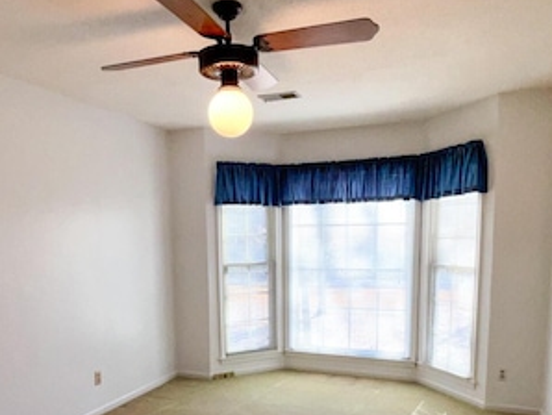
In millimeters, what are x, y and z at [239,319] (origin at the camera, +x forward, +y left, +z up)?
(4944, 382, -1202)

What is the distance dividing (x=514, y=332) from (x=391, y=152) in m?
1.97

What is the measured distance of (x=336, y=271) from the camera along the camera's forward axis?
16.4 ft

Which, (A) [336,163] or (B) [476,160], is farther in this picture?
(A) [336,163]

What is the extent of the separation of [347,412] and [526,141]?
2.47m

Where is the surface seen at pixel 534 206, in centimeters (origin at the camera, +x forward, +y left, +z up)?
(381, -192, -4)

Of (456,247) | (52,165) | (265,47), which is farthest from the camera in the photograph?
(456,247)

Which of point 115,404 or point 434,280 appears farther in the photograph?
point 434,280

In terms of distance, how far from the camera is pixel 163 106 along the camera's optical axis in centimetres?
408

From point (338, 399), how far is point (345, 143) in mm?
2459

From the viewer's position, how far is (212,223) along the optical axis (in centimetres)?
481

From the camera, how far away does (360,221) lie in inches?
194

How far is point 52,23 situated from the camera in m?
2.52

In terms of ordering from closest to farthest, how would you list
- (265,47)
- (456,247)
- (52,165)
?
1. (265,47)
2. (52,165)
3. (456,247)

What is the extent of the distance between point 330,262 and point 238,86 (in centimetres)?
297

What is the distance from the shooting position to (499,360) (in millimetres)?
3820

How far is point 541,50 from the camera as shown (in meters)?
3.10

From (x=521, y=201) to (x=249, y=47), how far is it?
8.48 ft

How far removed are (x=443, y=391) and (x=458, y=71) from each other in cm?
268

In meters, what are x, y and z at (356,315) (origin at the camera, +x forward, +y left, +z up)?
(4.89, -0.82, -1.14)

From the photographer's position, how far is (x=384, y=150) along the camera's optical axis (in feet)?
16.0

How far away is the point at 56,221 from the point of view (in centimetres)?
348

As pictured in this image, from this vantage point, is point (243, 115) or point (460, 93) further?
point (460, 93)
